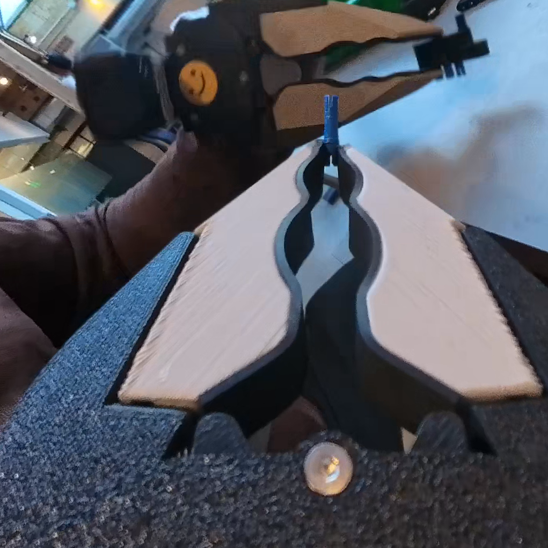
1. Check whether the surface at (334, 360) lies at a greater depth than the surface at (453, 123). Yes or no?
yes
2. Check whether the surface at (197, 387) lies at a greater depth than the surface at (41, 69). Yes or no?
no
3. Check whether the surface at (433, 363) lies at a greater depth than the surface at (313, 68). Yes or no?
no
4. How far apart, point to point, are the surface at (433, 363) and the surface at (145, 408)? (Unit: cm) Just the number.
4.4
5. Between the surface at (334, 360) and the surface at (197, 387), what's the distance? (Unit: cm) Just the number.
21.9
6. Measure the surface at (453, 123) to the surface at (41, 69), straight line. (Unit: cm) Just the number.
552.4
